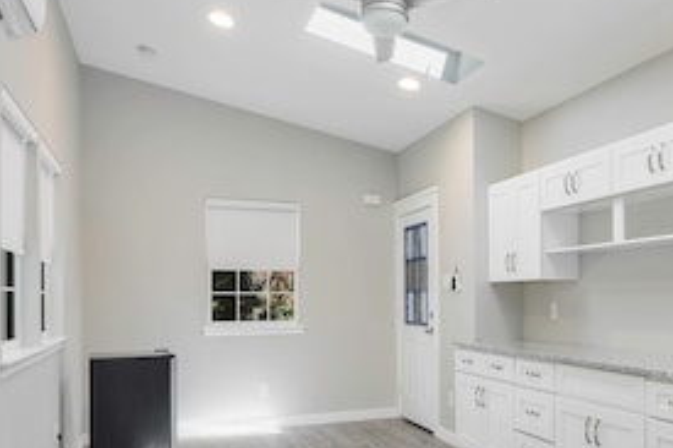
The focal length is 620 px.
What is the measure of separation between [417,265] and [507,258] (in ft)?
5.26

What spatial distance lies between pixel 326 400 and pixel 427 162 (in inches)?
99.5

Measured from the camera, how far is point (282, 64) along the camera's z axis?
509 centimetres

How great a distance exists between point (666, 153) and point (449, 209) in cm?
245

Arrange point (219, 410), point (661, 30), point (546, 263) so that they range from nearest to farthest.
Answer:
point (661, 30) → point (546, 263) → point (219, 410)

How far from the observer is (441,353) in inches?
204

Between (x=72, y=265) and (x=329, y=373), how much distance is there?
8.01 feet

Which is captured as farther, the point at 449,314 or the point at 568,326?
the point at 449,314

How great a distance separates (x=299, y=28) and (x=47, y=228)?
2.11 m

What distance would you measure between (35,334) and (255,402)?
8.40 feet

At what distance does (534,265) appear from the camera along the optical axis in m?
4.18

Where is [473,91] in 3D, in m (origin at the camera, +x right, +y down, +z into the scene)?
(1.07, -0.98, 4.71)

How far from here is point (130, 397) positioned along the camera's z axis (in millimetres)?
4535

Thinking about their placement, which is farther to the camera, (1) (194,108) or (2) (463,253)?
(1) (194,108)

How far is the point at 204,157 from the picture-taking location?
6199 mm

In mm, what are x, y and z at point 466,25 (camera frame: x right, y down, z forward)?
(812, -1175, 3816)

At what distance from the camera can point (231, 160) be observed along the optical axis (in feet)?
20.5

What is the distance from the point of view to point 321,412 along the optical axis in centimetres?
613

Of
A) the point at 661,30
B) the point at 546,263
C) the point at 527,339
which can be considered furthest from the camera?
the point at 527,339

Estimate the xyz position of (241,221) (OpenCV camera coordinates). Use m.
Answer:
(-0.85, 0.01, 6.28)

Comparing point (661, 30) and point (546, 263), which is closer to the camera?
point (661, 30)

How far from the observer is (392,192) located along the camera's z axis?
658cm

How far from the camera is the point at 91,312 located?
19.2ft
